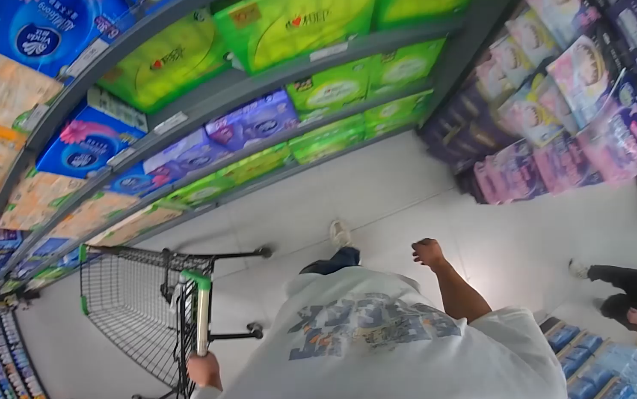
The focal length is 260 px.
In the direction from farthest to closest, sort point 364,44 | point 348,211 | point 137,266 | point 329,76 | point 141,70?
point 348,211
point 137,266
point 329,76
point 364,44
point 141,70

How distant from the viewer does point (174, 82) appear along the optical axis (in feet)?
1.843

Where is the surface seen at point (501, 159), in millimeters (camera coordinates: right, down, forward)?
(655, -142, 767)

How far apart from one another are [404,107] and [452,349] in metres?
1.082

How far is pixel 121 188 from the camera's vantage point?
2.723ft

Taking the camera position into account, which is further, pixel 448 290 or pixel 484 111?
pixel 484 111

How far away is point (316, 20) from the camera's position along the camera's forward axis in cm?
46.3

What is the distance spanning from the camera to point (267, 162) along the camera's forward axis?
1199 mm

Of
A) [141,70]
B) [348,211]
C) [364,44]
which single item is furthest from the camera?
[348,211]

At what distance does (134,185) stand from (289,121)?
0.658 metres

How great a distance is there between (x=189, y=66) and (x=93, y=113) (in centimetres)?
27.1

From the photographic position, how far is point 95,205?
83.9 cm

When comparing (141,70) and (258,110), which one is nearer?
(141,70)

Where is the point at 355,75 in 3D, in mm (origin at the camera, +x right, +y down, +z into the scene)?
(117, -387, 752)

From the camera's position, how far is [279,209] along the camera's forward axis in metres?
1.441

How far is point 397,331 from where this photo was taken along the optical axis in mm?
254

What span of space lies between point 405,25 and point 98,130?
0.848 meters

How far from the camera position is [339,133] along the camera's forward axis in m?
1.188

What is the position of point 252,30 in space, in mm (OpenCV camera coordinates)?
(-128, -330, 425)

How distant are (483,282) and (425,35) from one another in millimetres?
1374

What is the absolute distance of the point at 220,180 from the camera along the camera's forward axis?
1.179 metres

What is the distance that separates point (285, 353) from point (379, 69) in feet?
2.628

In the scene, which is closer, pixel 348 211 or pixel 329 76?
pixel 329 76
